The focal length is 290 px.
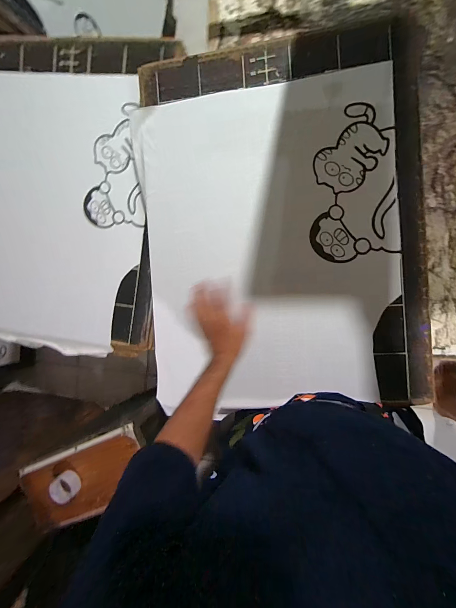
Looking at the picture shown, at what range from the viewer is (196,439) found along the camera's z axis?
46.1 cm

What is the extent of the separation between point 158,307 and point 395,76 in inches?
27.49

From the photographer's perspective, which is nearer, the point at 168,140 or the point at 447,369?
the point at 168,140

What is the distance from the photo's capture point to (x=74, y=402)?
5.518 feet

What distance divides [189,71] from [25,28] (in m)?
0.673

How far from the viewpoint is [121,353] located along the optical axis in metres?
0.772

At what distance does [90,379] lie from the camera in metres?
1.559

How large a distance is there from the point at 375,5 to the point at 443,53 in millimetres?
173

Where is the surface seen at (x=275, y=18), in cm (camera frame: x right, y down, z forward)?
(10.3, -61.9, 62.1)

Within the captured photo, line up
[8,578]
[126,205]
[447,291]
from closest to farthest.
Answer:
[447,291] → [126,205] → [8,578]

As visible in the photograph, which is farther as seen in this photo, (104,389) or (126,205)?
(104,389)

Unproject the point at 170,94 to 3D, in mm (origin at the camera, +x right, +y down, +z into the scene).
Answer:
(-133, -484, 660)

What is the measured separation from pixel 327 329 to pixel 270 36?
65.0 cm

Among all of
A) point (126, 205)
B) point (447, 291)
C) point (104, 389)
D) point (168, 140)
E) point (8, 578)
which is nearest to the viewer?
point (447, 291)

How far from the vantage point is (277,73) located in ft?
2.034

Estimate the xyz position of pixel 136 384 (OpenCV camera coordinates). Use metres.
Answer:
(-0.502, 0.443, 1.567)

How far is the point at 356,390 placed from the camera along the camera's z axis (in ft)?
1.985

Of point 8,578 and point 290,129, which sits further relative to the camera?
point 8,578

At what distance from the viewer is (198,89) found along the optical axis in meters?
0.658

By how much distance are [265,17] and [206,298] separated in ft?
2.057

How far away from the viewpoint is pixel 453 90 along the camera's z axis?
22.62 inches

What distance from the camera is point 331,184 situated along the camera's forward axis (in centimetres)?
60.6

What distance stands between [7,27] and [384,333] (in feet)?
4.348
